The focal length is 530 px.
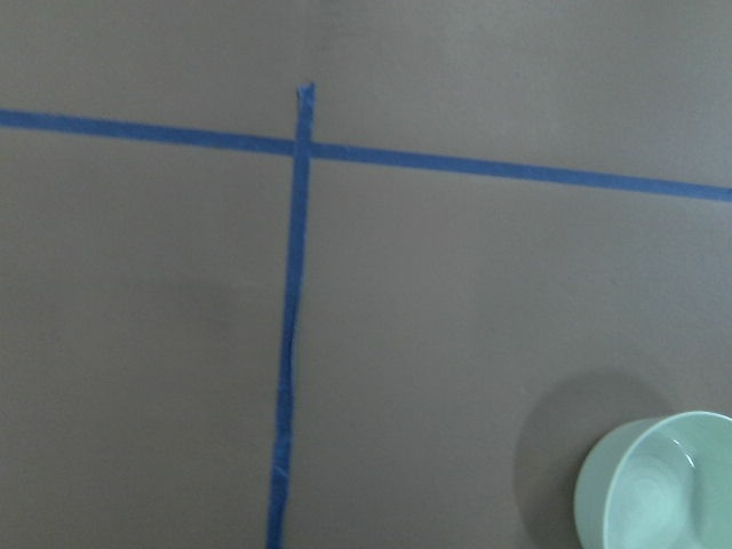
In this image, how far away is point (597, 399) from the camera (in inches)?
12.83

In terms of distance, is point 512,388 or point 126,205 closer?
point 126,205

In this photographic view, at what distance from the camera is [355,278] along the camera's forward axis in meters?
0.30

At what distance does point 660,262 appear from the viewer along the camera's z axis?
1.136ft

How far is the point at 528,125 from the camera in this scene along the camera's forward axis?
0.34m

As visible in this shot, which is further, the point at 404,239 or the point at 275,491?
the point at 404,239

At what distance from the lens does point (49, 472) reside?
10.25 inches

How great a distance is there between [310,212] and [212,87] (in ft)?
0.29

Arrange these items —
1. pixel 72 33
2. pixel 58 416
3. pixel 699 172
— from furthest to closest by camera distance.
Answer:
pixel 699 172 > pixel 72 33 > pixel 58 416

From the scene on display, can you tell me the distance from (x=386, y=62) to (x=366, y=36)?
0.02 metres

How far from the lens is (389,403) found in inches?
11.79

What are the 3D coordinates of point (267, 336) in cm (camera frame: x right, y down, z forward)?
(-5.4, 3.2, 29.0)

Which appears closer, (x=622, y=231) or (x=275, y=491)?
(x=275, y=491)

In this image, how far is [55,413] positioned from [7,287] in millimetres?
68

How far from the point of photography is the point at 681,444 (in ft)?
1.07

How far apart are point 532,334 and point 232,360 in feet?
0.58

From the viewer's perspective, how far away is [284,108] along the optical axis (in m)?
0.31

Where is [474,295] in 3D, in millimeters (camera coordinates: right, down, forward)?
(64, 11, 317)

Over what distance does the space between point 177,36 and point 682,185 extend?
332mm

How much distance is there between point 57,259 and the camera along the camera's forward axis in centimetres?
27.3

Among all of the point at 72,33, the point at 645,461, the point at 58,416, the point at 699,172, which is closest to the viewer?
the point at 58,416

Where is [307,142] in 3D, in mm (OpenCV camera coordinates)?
(-34, -78, 307)

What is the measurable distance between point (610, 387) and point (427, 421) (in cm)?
12.0
